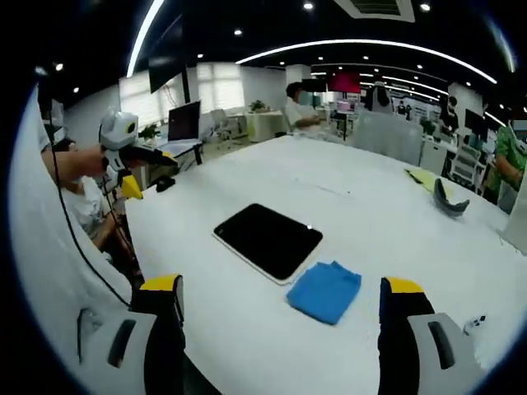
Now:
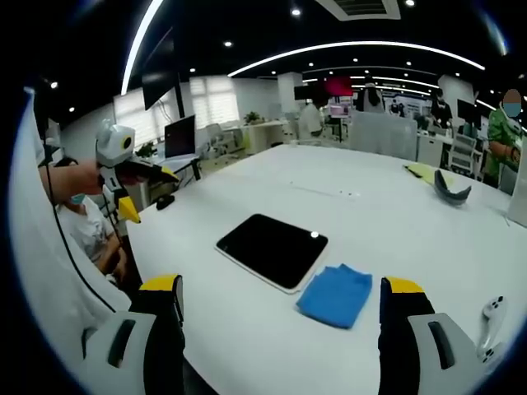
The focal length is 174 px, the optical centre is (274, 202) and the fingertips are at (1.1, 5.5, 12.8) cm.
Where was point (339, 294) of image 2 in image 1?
[329, 290]
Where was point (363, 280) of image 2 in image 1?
[353, 278]
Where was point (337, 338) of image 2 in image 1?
[324, 334]
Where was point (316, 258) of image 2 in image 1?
[309, 253]
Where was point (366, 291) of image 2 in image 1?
[354, 290]
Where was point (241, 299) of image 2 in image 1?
[235, 286]
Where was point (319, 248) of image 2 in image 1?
[313, 242]
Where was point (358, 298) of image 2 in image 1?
[346, 296]
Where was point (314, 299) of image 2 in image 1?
[304, 293]
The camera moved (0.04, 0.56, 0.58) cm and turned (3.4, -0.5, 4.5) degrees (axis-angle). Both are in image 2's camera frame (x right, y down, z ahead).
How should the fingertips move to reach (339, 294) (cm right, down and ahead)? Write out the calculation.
Match in image 1: (329, 290)
Lens distortion: too large to triangulate
Depth by eye ≈ 24.5 cm
Right of the camera ≈ 10.7 cm
Down from the camera ≈ 15.3 cm
Offset = (right, down, depth) - fingertips = (10.7, 15.3, 24.5) - (1.1, 5.5, 12.8) = (9.6, 9.8, 11.7) cm
Would closing now pinch that exact spot? no
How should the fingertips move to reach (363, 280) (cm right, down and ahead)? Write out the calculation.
Match in image 1: (353, 278)
Lens distortion: too large to triangulate
Depth by eye ≈ 25.7 cm
Right of the camera ≈ 15.7 cm
Down from the camera ≈ 13.9 cm
Offset = (right, down, depth) - fingertips = (15.7, 13.9, 25.7) - (1.1, 5.5, 12.8) = (14.6, 8.4, 12.9) cm
Would closing now pinch that exact spot? no
